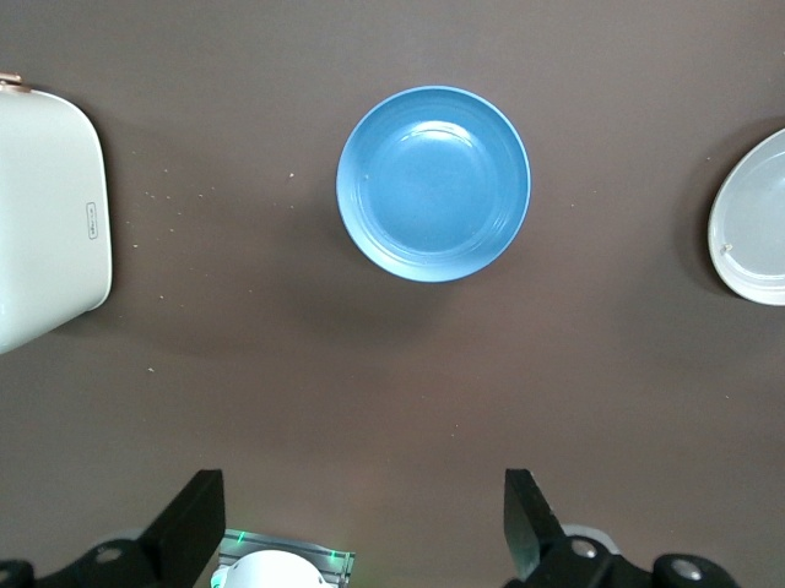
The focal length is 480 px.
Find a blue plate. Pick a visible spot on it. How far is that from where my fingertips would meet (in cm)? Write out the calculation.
Where the fingertips would meet: at (367, 478), depth ≈ 16.4 cm
Blue plate: at (434, 183), depth ≈ 50.4 cm
Forward = object depth - fingertip depth = 50.4 - 16.4 = 34.0 cm
Right of the fingertips ≈ 5.1 cm
Down from the fingertips ≈ -18.5 cm
Distance = √(forward² + right² + down²) = √(34.0² + 5.1² + (-18.5)²) = 39.0 cm
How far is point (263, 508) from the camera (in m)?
0.664
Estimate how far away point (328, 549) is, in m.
0.689
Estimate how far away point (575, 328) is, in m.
0.566
